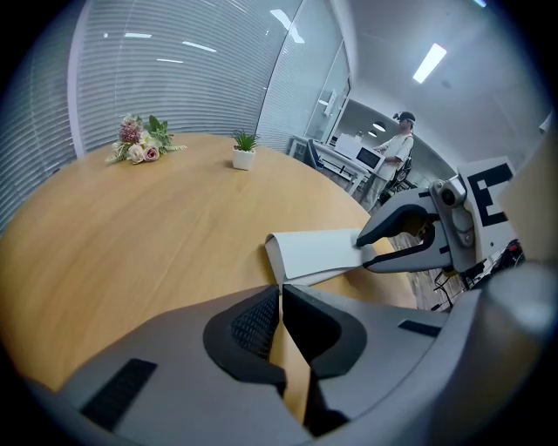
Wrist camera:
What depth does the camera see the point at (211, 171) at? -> I'd say 26.4 cm.
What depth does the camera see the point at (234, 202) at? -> I'd say 20.9 cm.
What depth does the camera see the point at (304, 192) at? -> I'd say 32.3 cm.
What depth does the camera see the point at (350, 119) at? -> I'd say 348.1 cm.
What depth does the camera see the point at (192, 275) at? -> I'd say 10.9 cm.
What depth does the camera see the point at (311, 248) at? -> I'd say 14.6 cm.
